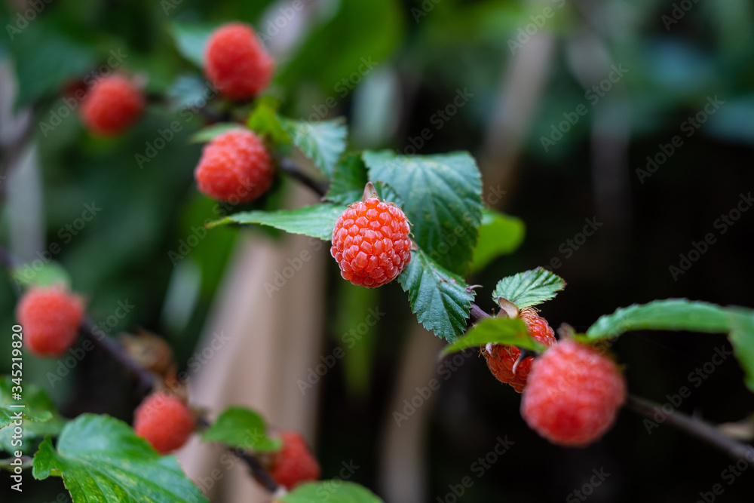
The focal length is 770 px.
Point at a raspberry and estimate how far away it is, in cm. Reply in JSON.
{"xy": [573, 394], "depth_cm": 11.7}
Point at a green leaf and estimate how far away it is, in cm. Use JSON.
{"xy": [662, 318], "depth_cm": 11.3}
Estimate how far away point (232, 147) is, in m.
0.17
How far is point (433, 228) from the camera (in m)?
0.16
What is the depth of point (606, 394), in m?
0.12
